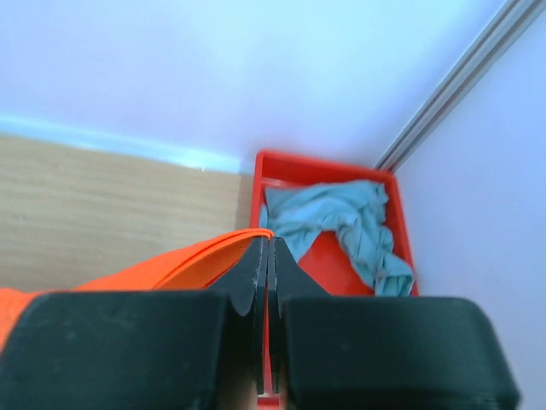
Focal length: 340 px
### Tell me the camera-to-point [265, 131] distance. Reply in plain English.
Approximately 635 millimeters.

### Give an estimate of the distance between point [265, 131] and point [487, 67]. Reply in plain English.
My estimate is 365 millimeters.

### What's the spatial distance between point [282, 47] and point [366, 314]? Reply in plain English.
About 517 millimeters.

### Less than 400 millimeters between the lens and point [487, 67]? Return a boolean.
false

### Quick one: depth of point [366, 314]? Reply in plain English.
34 millimeters or so.

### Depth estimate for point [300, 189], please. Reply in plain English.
680 millimeters from the camera.

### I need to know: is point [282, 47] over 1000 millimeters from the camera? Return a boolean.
false

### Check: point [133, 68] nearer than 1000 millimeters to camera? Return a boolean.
true

